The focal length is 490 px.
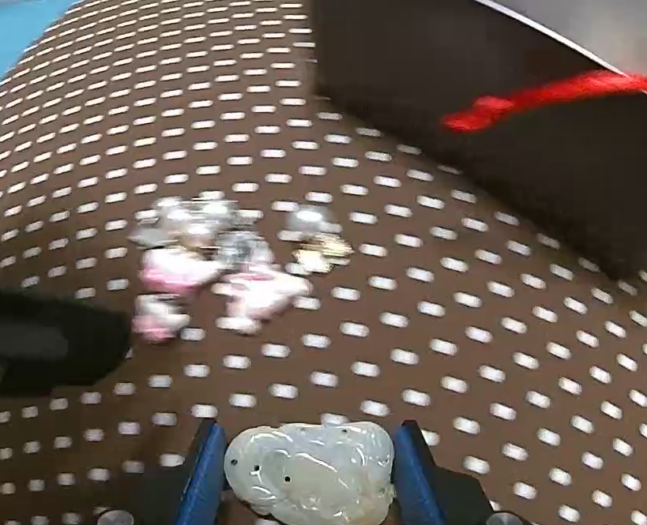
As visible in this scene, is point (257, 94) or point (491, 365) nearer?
point (491, 365)

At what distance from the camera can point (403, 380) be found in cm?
11.8

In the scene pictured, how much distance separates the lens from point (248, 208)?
0.471ft

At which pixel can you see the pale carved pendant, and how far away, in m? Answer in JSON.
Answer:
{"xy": [313, 480], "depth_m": 0.104}

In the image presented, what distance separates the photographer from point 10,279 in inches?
5.39

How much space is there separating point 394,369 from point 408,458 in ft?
0.09

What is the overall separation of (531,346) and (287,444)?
0.225 feet

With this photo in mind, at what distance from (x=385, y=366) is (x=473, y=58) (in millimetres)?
86

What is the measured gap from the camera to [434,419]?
0.11 meters

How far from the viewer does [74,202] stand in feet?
0.49

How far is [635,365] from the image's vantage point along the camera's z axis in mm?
117

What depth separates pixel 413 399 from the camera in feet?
0.38

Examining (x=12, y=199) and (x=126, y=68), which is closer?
(x=12, y=199)

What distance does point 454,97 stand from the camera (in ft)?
0.44

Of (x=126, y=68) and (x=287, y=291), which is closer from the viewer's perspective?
(x=287, y=291)

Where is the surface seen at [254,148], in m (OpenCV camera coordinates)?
(-0.022, -0.038, 0.155)

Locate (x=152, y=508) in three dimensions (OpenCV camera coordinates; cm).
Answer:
(-3.0, 4.3, 7.4)
